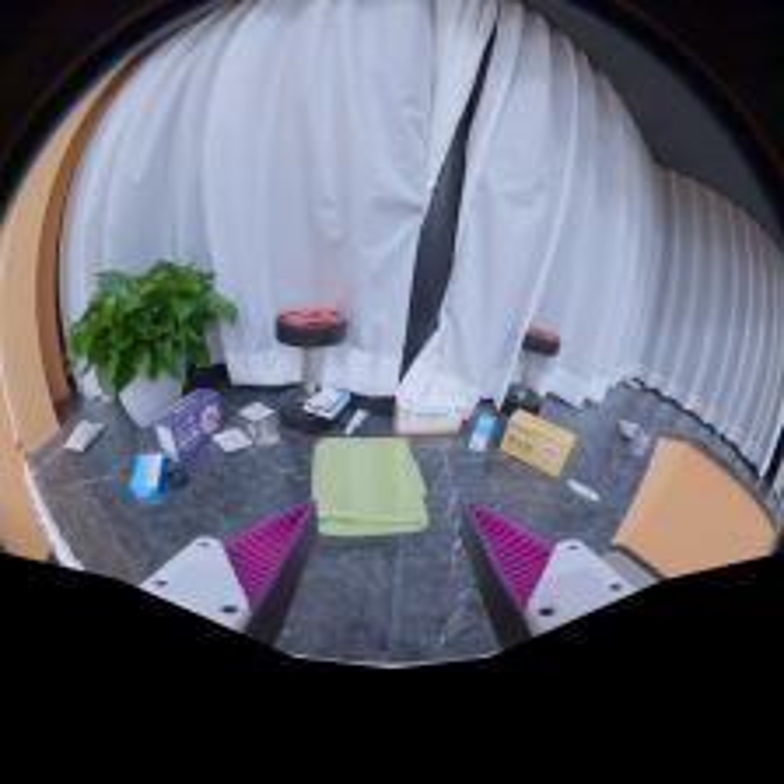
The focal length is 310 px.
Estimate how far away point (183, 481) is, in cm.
47.5
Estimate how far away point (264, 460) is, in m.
0.593
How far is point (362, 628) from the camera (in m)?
0.314
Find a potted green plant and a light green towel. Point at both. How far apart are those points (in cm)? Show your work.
Potted green plant: at (141, 337), depth ≈ 45.0 cm
Light green towel: at (362, 484), depth ≈ 52.7 cm
Gap across the image ≈ 52.8 cm
Depth gap = 52.7 − 45.0 = 7.7 cm
Total distance = √(gap across the image² + depth gap²) = √(52.8² + 7.7²) = 53.4 cm
